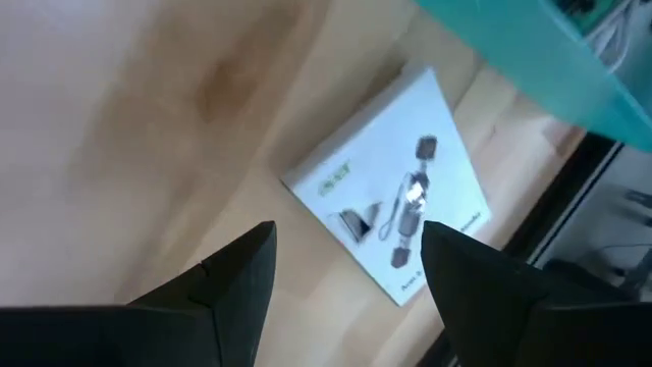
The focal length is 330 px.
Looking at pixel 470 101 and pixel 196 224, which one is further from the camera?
pixel 470 101

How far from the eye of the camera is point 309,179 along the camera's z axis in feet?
0.456

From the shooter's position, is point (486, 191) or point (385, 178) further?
point (486, 191)

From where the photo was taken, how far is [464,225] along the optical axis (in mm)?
194

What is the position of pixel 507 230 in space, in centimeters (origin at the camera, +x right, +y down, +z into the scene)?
(13.6, 3.6, 24.4)

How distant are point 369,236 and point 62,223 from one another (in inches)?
4.94

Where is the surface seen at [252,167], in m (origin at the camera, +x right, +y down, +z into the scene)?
(-0.031, -0.006, 0.142)

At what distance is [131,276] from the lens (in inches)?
5.39

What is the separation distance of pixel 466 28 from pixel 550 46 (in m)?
0.039

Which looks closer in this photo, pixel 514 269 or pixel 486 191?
pixel 514 269

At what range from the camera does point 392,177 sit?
0.158 meters

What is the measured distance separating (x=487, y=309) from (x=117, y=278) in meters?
0.136

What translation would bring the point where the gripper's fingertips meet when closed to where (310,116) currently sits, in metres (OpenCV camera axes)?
(-0.017, -0.047, 0.035)

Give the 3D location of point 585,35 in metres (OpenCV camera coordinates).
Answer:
(0.142, -0.080, 0.179)

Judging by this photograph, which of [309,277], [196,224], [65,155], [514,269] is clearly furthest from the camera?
[309,277]

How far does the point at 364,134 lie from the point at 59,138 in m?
0.110

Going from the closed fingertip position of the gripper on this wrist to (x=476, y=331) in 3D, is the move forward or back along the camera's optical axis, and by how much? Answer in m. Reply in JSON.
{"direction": "back", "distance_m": 0.033}

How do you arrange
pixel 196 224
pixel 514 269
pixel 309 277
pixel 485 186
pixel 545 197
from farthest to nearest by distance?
pixel 545 197 → pixel 485 186 → pixel 309 277 → pixel 196 224 → pixel 514 269

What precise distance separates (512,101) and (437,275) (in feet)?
0.485

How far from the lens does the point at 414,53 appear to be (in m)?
0.155

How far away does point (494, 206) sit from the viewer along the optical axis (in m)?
0.226

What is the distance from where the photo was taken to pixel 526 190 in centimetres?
23.5

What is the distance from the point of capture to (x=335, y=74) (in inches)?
5.61

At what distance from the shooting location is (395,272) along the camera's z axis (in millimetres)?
182

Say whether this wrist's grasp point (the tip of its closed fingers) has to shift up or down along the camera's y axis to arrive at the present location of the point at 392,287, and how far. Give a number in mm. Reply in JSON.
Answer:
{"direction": "down", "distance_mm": 41}

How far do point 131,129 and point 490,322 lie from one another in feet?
0.406

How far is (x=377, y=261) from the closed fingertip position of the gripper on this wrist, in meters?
0.069
